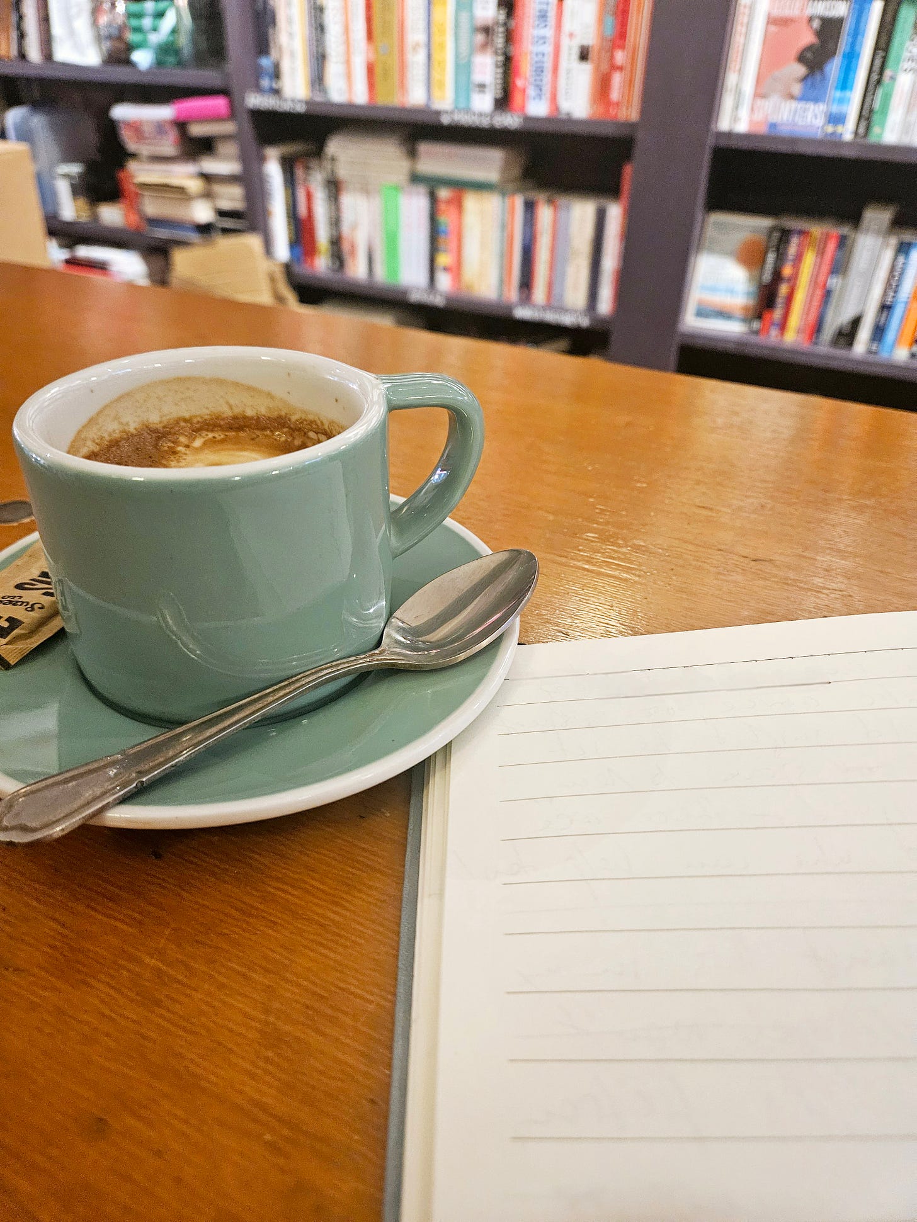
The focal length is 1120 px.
In real life, the white cup rim is about 0.080 m long.
